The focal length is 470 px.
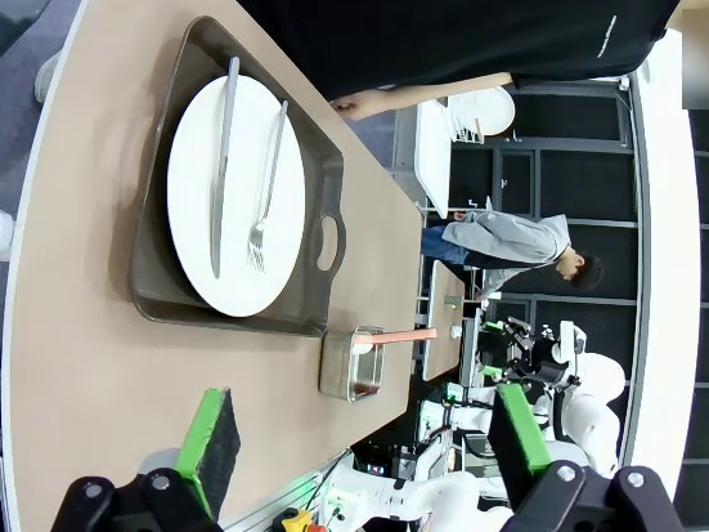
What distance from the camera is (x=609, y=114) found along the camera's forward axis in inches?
159.19

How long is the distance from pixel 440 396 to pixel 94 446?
2.187 meters

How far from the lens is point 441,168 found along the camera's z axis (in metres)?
1.825

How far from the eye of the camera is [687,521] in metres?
3.091

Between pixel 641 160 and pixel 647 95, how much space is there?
0.677m

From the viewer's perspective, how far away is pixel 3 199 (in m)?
0.924

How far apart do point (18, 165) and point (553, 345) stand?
1.296m

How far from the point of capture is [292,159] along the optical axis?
0.574 m

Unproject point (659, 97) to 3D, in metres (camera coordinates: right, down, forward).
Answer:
(2.958, -1.643, 3.656)

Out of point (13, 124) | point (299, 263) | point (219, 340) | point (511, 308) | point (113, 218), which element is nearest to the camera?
point (113, 218)

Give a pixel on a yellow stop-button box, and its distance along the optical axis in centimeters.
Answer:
[292, 523], 87.1 centimeters

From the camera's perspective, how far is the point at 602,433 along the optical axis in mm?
770

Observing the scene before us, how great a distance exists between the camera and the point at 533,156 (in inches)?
170.56

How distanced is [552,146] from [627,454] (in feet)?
9.904

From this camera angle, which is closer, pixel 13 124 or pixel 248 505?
pixel 248 505

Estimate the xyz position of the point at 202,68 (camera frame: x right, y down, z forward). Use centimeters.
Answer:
(-15.3, -19.8, 42.6)

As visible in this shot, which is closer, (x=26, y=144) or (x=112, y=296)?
(x=112, y=296)

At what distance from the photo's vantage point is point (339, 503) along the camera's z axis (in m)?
1.113
